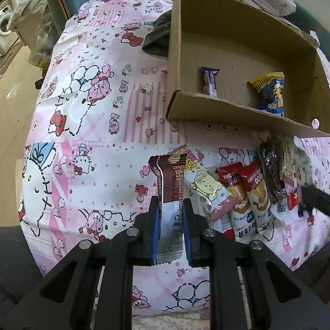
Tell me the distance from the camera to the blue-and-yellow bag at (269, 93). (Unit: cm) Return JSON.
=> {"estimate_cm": 18.9}
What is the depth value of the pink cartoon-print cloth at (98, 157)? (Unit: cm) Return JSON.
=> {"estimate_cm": 18.2}
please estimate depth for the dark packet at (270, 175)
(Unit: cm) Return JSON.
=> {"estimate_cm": 18.6}
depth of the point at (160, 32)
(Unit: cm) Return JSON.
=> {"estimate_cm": 20.2}
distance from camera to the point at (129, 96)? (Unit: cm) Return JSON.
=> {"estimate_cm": 20.5}
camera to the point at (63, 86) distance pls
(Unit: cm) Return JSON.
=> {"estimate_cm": 20.2}
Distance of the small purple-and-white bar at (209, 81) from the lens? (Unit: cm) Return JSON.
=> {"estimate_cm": 19.5}
